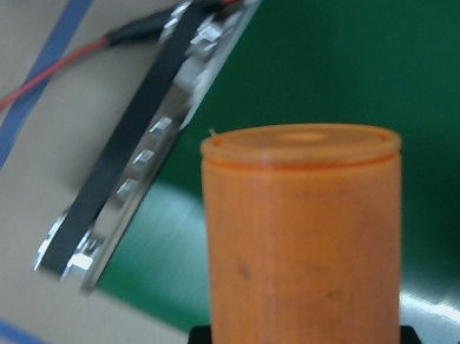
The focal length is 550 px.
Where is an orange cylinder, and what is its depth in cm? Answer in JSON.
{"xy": [303, 199], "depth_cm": 11.7}
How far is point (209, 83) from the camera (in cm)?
20.8
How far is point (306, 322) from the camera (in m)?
0.121
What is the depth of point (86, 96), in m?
0.278
